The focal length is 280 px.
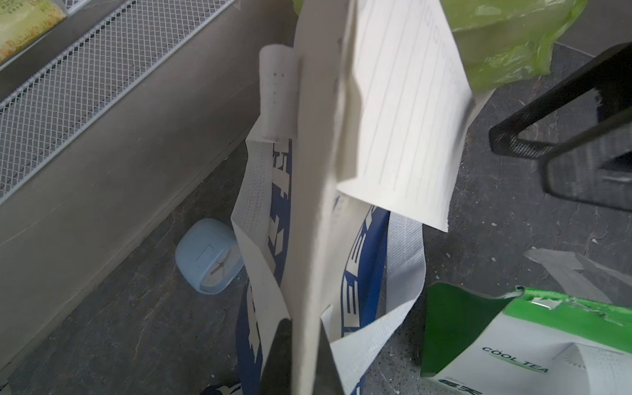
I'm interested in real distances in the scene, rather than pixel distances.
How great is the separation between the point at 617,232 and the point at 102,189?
2.576 ft

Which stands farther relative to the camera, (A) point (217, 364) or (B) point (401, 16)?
(A) point (217, 364)

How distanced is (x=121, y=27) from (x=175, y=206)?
321 mm

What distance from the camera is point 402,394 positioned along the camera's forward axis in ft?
1.32

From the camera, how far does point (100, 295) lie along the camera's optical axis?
50.8cm

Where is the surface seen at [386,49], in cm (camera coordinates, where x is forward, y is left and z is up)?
(7.9, -2.0, 4.0)

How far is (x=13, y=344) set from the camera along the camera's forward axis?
49.3cm

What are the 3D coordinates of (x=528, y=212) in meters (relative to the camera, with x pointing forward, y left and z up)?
(0.458, -0.327, -0.020)

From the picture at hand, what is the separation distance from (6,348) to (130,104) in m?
0.48

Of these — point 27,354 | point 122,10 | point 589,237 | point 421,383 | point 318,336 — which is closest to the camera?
point 318,336

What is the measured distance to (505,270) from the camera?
1.429ft

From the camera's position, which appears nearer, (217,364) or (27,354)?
(217,364)

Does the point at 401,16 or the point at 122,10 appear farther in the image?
the point at 122,10

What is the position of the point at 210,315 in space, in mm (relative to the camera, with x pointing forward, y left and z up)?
(470, 175, -181)

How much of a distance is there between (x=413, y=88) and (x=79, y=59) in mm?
383

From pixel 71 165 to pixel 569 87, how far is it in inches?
21.64

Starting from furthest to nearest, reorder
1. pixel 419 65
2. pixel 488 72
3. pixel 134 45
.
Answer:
pixel 134 45
pixel 488 72
pixel 419 65

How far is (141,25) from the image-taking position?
0.30m

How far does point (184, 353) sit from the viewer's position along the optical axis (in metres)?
0.46

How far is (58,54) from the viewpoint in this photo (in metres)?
0.30

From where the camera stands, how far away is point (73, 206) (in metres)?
0.42

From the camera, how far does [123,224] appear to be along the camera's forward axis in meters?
0.52

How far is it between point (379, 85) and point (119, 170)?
50.4 centimetres
